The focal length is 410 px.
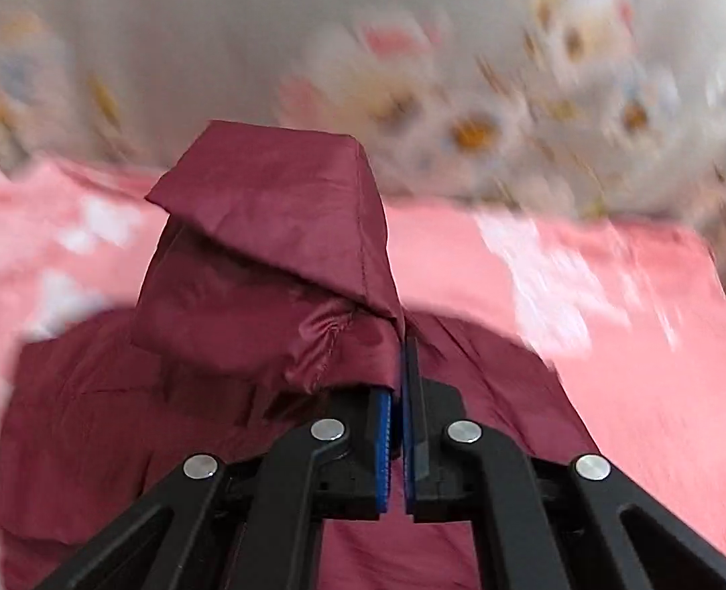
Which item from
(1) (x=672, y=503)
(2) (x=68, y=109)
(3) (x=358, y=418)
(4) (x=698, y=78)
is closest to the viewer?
(3) (x=358, y=418)

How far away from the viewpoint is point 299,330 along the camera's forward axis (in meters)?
0.11

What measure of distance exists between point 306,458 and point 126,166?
1.727 feet

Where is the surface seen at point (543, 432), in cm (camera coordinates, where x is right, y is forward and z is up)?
(16.1, 33.7, -13.1)

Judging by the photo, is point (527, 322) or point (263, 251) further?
point (527, 322)

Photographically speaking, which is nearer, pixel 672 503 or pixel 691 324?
pixel 672 503

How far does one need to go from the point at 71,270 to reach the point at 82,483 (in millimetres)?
250

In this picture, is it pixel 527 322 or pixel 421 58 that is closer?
pixel 421 58

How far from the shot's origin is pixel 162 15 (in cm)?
30.2

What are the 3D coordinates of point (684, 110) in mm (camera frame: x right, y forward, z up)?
(547, 492, 298)

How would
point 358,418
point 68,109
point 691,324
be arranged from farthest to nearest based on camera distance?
point 691,324 → point 68,109 → point 358,418

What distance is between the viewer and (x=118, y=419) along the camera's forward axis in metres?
0.29

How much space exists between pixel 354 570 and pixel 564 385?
0.31m

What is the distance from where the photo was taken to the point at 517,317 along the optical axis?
1.618 ft

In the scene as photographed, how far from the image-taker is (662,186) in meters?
0.61

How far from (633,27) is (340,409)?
616mm

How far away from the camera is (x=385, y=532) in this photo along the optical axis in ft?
0.89

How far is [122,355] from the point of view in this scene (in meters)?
0.33

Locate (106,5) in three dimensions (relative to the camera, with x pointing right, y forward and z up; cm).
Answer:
(-27.1, 27.8, 27.6)

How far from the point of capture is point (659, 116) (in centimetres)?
50.5

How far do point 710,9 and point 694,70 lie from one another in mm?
117

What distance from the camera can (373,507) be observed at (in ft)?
0.24

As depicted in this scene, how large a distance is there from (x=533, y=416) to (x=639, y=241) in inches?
20.76
